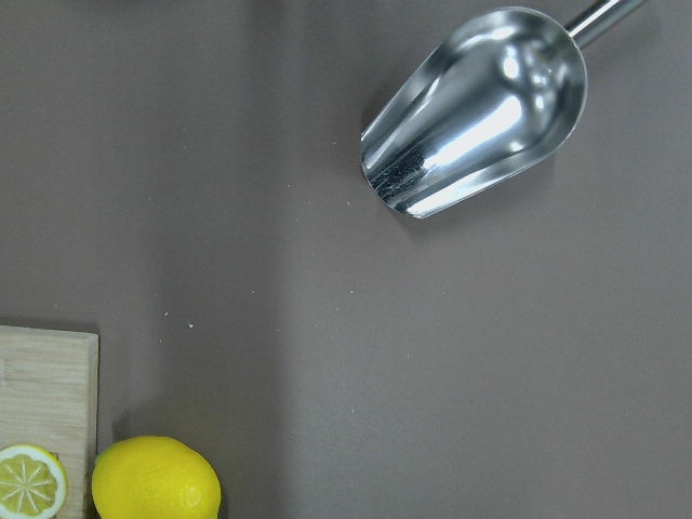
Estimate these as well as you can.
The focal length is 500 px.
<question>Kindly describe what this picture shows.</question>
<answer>The picture shows a metal scoop, a whole lemon, and part of a wooden board bearing a cut piece of lemon, all on a greyish-brown surface.</answer>
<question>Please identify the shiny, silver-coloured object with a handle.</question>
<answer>It is a metal scoop.</answer>
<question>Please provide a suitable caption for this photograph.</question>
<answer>Metal scoop and lemons on a plain surface</answer>
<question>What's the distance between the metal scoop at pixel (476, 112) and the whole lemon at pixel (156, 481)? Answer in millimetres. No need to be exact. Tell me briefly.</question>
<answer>Around 312 millimeters.</answer>
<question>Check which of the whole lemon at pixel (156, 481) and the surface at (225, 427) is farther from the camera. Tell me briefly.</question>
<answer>The surface at (225, 427) is further.</answer>
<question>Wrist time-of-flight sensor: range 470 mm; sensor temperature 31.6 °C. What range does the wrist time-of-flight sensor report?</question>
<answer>The sensor reports a range of 470 mm.</answer>
